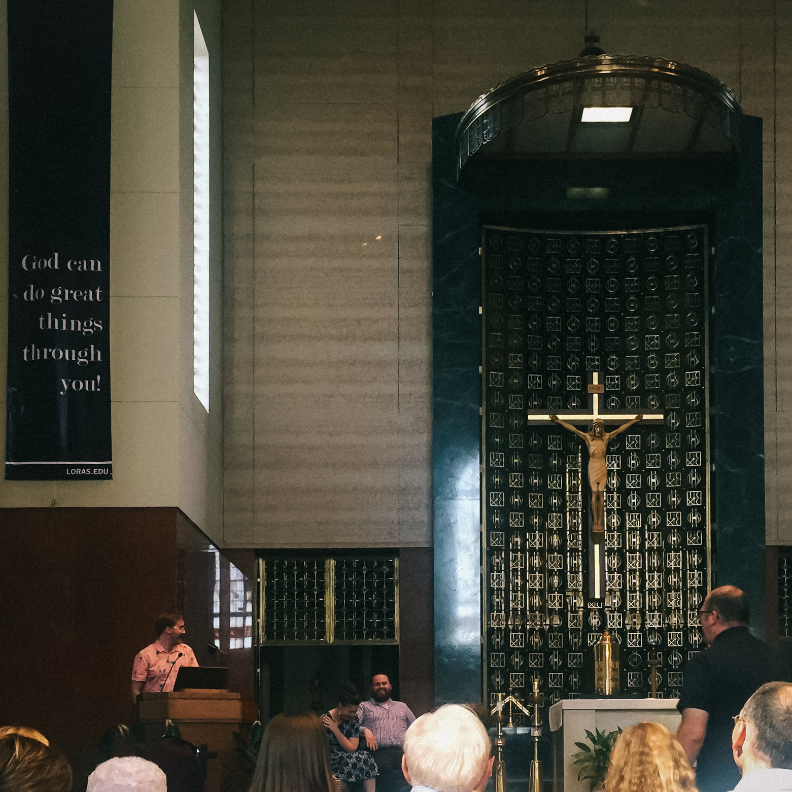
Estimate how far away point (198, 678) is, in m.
9.453
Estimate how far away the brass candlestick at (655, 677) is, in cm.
1121.9
